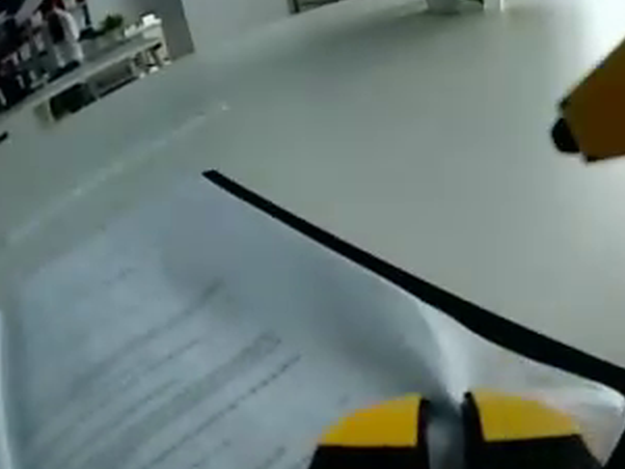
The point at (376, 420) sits 100 millimetres from the camera.
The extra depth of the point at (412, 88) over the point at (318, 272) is 170 millimetres.
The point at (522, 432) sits 81 millimetres from the camera.
